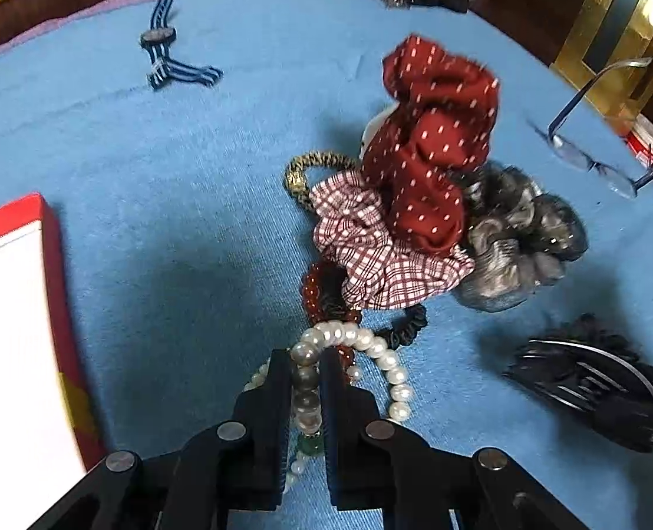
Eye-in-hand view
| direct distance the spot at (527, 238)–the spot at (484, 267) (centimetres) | 3.3 |
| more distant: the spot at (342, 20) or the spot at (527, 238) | spot at (342, 20) |
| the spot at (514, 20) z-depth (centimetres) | 197.9 |
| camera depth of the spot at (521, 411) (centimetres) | 16.5 |
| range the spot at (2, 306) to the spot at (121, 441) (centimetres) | 11.1 |
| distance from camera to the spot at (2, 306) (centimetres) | 14.6 |
